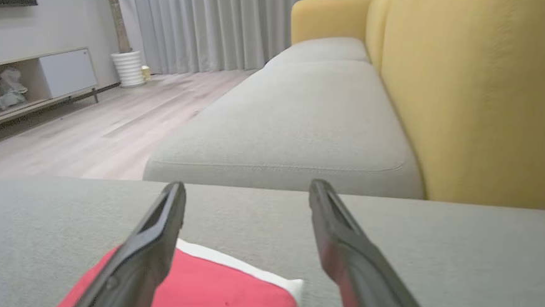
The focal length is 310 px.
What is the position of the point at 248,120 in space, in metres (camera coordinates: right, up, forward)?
(-0.055, 0.076, 0.714)

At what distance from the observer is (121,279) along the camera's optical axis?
65 millimetres

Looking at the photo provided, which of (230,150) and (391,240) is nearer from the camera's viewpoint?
(391,240)

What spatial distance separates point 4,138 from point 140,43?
2290 mm

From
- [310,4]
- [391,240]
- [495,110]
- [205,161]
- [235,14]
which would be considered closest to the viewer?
[391,240]

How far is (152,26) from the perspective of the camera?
148.81 inches

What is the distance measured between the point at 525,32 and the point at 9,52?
10.024 feet

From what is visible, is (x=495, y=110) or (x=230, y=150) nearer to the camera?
(x=495, y=110)

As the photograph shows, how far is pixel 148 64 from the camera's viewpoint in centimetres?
399.2

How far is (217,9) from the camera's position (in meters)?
3.573

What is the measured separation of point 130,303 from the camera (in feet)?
0.202

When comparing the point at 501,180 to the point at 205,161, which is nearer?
the point at 501,180

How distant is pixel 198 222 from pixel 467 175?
0.389m

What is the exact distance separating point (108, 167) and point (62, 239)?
1213 millimetres

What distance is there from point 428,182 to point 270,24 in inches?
131.74

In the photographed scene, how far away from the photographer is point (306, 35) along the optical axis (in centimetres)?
268.7

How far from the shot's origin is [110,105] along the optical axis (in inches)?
101.60

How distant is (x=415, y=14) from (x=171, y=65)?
364.9 cm

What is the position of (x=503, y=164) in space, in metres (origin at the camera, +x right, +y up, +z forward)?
(0.309, -0.015, 0.435)

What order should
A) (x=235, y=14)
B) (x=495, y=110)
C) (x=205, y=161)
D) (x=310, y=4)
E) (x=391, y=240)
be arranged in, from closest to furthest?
(x=391, y=240)
(x=495, y=110)
(x=205, y=161)
(x=310, y=4)
(x=235, y=14)

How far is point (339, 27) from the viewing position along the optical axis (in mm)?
2585

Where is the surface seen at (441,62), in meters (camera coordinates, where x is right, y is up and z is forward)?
(0.276, 0.148, 0.536)

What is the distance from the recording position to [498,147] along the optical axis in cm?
43.1
